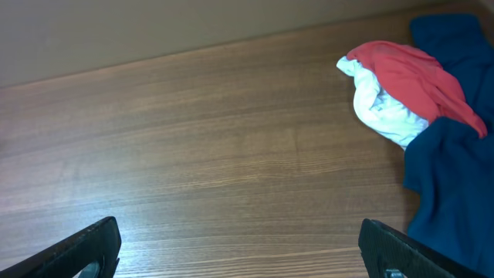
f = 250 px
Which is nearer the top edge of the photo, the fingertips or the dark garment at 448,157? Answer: The dark garment at 448,157.
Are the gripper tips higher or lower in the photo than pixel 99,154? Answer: Lower.
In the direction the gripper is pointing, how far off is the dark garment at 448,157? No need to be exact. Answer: 0.26 metres.
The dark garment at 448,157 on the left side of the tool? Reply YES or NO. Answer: NO.
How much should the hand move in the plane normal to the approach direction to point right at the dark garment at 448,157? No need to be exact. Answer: 0.31 metres to the right and 0.11 metres down.
